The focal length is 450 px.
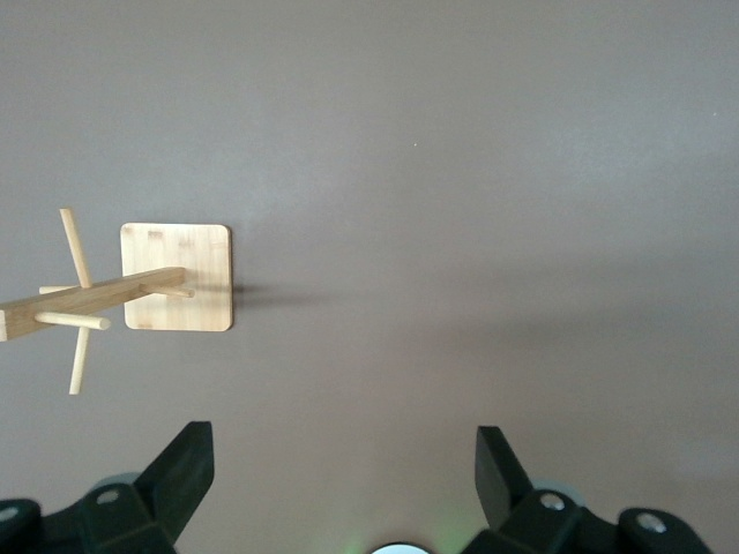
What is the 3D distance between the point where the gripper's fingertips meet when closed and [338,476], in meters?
0.606

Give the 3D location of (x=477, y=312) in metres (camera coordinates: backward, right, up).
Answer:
(-0.680, 0.158, -0.046)

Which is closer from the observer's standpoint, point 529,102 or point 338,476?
point 529,102

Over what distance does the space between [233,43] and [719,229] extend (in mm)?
762

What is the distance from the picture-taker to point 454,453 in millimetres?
709

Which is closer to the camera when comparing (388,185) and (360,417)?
(388,185)

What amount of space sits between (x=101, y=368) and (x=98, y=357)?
19 mm

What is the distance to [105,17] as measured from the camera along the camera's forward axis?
2.054 ft

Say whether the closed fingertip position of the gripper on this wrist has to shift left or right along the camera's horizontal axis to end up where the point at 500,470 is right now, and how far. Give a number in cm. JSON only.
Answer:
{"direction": "right", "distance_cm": 4.5}

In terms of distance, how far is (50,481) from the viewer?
0.718m

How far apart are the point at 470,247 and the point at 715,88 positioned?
41.4cm

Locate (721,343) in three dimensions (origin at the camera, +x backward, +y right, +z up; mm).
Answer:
(-686, 538, -95)

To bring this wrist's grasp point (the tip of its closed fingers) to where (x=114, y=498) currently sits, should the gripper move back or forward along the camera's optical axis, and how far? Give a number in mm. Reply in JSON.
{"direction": "back", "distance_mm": 60}

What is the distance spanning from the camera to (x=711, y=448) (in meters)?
0.708

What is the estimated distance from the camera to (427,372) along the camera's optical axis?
0.692m

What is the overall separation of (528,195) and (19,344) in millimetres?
810

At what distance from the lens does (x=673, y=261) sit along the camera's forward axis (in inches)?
26.34

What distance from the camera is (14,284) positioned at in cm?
67.6

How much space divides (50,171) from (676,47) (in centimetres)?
92.1

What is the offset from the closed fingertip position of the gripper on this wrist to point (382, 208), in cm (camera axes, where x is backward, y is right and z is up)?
(-49.6, 2.5, 17.1)

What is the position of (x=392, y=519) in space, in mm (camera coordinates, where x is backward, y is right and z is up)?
(-725, 31, -388)

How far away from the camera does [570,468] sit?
2.337 feet

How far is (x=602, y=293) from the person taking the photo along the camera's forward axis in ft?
2.216

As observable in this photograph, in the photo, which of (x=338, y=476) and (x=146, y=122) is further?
(x=338, y=476)

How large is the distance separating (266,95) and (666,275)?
652mm
